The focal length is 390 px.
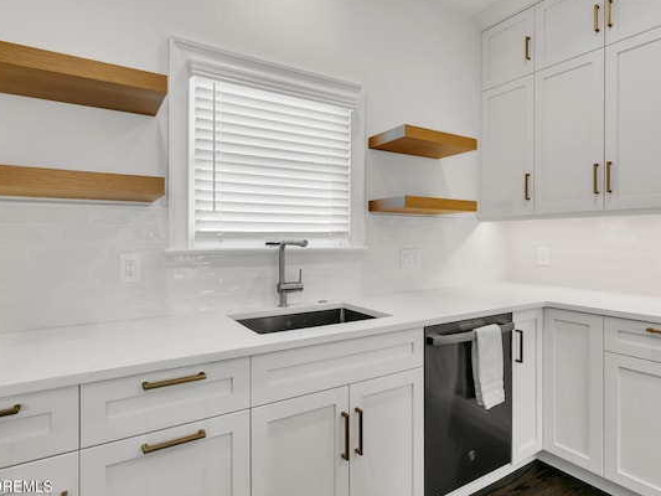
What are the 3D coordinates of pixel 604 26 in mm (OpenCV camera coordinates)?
(1491, -1205, 2156)

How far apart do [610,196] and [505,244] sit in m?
0.94

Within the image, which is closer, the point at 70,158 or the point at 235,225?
the point at 70,158

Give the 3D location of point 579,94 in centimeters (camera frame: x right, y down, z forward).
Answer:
(143, -88, 227)

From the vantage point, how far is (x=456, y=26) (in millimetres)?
2703

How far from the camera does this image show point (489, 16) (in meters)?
2.71

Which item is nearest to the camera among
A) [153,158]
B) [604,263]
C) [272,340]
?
[272,340]

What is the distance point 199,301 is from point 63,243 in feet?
1.90

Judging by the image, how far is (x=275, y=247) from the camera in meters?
1.89

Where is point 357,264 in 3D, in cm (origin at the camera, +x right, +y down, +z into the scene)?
(16, 10, 225)

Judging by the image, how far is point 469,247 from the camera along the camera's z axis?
2807 millimetres

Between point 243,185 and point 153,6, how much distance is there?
2.75 feet

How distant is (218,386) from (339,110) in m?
1.58

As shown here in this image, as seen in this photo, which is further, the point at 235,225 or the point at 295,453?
the point at 235,225

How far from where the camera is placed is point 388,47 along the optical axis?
238 cm

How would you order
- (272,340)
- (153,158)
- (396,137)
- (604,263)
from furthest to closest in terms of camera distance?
(604,263) → (396,137) → (153,158) → (272,340)

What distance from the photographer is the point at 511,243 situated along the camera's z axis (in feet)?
9.96

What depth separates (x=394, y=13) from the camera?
2.40m

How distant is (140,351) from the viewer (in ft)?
3.91

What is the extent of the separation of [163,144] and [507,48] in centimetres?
232

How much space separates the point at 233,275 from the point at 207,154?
579mm

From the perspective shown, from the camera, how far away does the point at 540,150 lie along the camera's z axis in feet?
8.13

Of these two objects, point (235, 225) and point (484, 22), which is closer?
point (235, 225)
